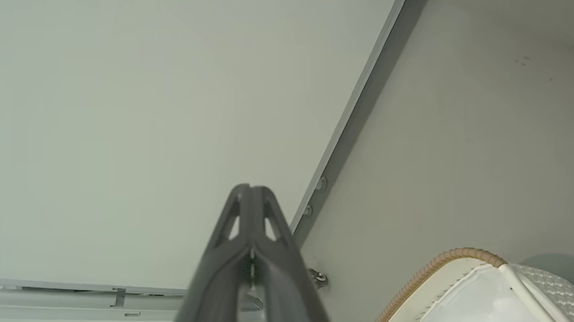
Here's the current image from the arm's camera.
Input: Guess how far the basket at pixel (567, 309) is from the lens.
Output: 33.3 cm
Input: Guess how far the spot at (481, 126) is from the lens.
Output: 58.2 cm
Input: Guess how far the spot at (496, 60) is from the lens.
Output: 57.6 cm
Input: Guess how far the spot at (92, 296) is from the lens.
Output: 81.1 cm
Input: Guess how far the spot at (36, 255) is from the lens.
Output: 75.5 cm
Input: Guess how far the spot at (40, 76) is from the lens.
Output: 56.8 cm
